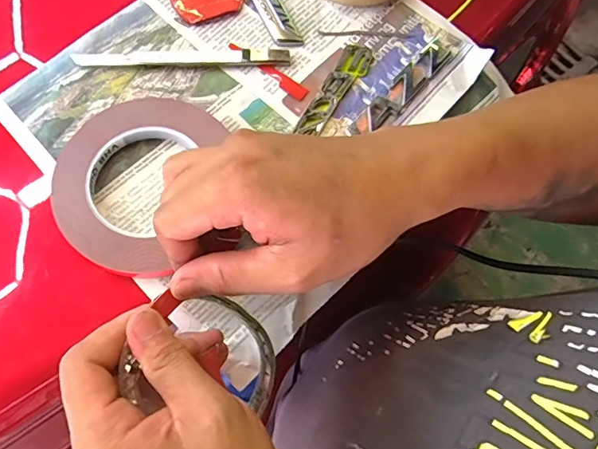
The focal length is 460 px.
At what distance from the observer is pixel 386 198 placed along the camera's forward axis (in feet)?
0.760

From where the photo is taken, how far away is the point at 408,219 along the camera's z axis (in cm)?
23.8

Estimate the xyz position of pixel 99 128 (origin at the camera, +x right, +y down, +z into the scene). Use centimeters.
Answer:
(-14.0, -6.7, 30.6)

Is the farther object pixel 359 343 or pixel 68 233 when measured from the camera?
pixel 359 343

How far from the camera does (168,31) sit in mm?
350

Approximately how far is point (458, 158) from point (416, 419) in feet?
0.499

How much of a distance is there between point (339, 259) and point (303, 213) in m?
0.031

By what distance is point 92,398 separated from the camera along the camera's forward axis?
0.655ft

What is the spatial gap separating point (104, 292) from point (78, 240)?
37mm

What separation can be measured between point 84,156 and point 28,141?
0.162 feet

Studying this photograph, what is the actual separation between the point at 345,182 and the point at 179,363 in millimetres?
117

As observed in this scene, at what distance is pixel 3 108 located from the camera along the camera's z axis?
309 mm

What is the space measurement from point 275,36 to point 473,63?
155 millimetres

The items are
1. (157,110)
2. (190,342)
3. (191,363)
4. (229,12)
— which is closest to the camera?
(191,363)

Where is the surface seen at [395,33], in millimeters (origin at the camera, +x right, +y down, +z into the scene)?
(75, -154, 379)

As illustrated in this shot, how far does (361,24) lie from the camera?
0.380 m

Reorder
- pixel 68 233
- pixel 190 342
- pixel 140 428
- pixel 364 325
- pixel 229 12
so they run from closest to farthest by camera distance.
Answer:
pixel 140 428, pixel 190 342, pixel 68 233, pixel 229 12, pixel 364 325

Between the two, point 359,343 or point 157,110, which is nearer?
point 157,110

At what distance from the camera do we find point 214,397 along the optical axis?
8.36 inches

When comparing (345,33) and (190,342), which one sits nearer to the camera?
(190,342)

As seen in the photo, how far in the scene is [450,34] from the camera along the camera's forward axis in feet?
1.264

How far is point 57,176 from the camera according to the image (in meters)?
0.292

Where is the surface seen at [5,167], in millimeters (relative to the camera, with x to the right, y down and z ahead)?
(-204, -39, 296)
